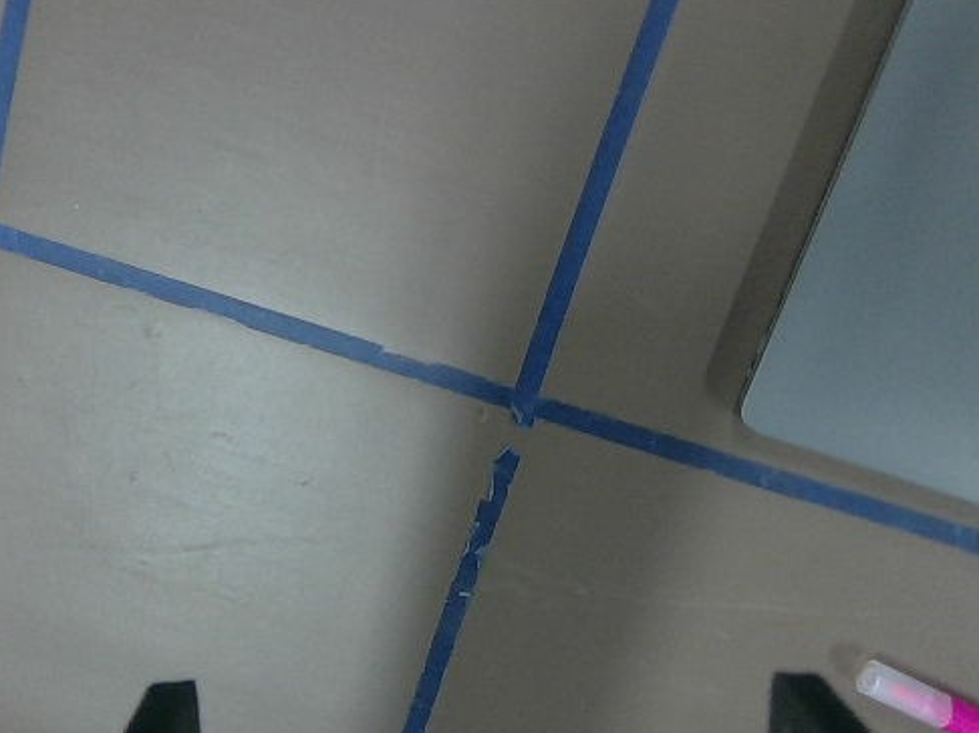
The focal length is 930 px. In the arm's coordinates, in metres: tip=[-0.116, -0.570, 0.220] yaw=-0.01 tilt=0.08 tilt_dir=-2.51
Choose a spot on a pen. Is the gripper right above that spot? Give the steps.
Pen: pixel (965, 721)
Going straight down, the gripper lands at: (476, 407)
Error right in the picture ≈ 0.205 m
Error up in the picture ≈ -0.135 m
Picture right, in the arm's axes = (cos(yaw), sin(yaw)) = (cos(-0.01), sin(-0.01)) = (1.000, -0.010)
Picture up, in the arm's axes = (-sin(yaw), cos(yaw)) = (0.010, 1.000)
Move = error right * picture right + error up * picture up = 0.205 * (1.000, -0.010) + (-0.135) * (0.010, 1.000) = (0.204, -0.137) m
Goal = tip + move = (-0.116, -0.570) + (0.204, -0.137) = (0.088, -0.707) m
Length of the move = sqrt(0.204^2 + (-0.137)^2) = 0.246 m
Lined up (within 0.02 m)? 0.246 >= 0.02, so no
